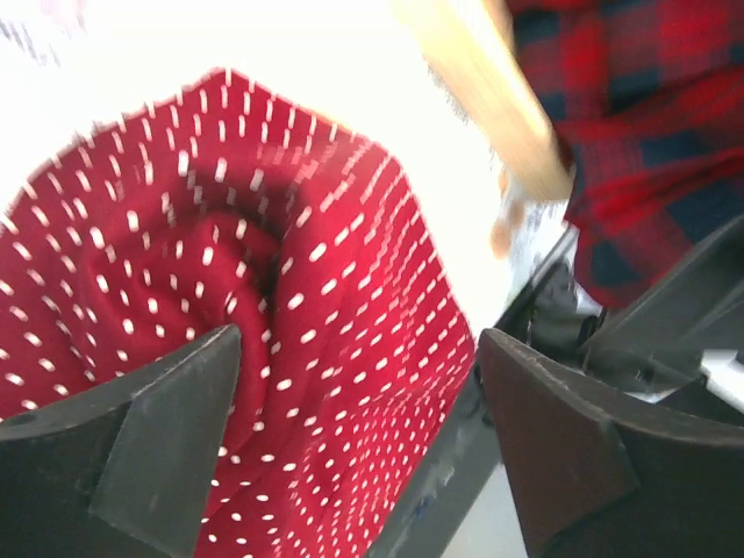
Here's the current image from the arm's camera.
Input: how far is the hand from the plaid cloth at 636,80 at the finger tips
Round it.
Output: 14 inches.
